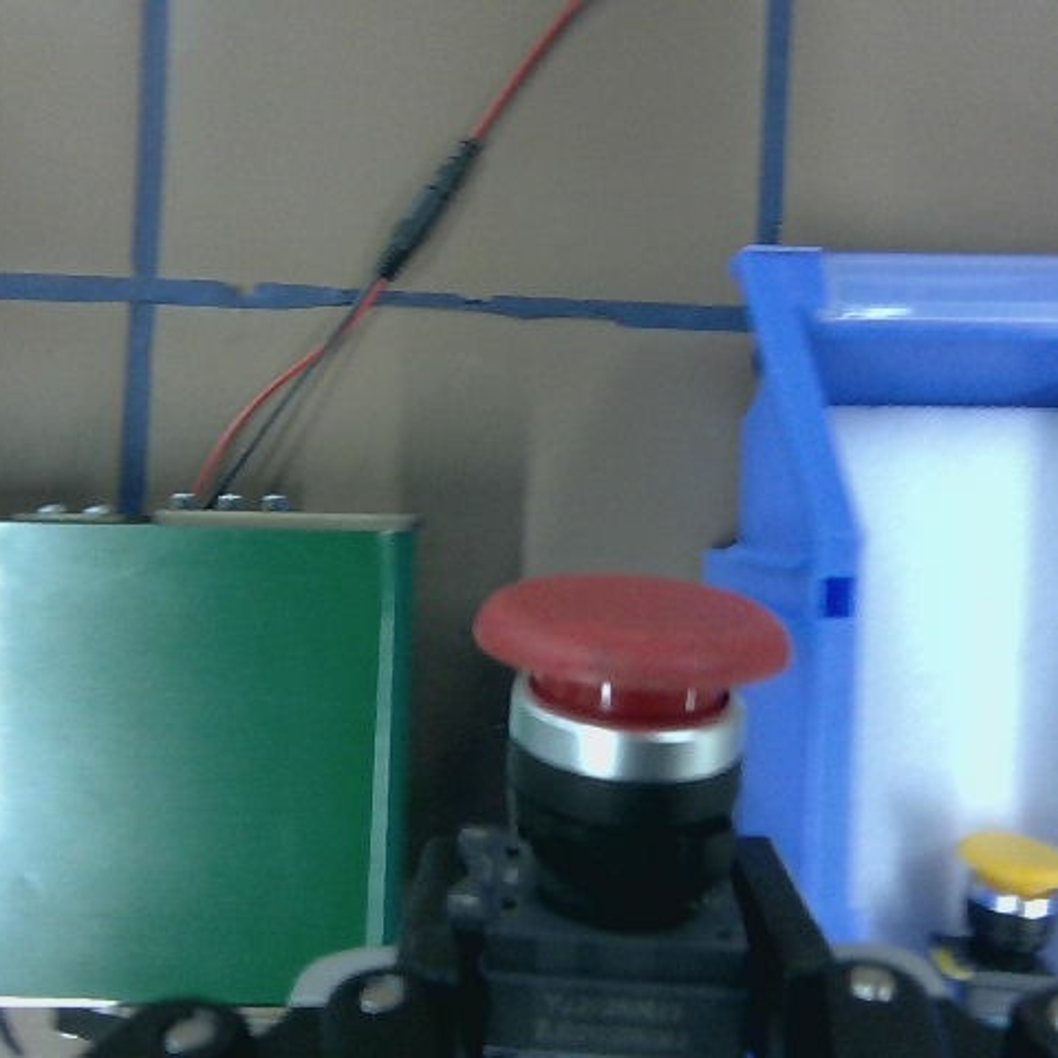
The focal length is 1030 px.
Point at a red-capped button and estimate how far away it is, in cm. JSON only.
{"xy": [642, 651], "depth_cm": 12.8}
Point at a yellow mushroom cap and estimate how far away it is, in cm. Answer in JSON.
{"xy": [1015, 865], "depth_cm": 34.8}
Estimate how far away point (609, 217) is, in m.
0.39
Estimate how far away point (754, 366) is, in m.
0.39
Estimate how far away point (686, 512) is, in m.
0.39
